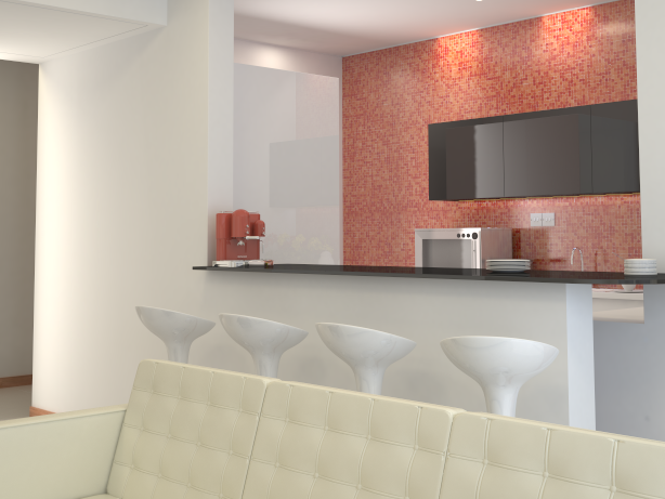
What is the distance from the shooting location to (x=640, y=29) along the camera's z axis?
4340 mm

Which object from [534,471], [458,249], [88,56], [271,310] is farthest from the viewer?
[458,249]

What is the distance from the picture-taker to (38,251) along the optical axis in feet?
24.7

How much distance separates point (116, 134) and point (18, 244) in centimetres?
306

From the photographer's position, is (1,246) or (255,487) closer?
(255,487)

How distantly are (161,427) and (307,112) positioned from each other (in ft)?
11.5

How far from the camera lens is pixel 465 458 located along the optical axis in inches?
98.3

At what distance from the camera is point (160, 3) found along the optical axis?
6132mm

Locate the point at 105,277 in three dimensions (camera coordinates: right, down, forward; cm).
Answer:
(-158, 19, 675)

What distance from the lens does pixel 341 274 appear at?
479cm

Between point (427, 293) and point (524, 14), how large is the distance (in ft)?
13.1

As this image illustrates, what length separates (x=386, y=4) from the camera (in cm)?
736

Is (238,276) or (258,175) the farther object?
(258,175)

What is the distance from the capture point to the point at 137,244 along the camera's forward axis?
21.1 ft

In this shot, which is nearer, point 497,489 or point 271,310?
point 497,489

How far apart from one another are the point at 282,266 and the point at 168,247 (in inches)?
37.2

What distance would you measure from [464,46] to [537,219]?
1.72 m

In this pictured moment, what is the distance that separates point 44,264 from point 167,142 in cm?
188

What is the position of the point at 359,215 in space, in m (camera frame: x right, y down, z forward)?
(0.26, -0.33, 9.35)

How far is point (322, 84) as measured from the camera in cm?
668

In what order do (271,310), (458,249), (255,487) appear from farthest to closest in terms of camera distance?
(458,249) → (271,310) → (255,487)

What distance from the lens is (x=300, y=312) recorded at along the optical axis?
519cm

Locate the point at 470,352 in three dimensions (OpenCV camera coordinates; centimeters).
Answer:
(51, 38, 360)
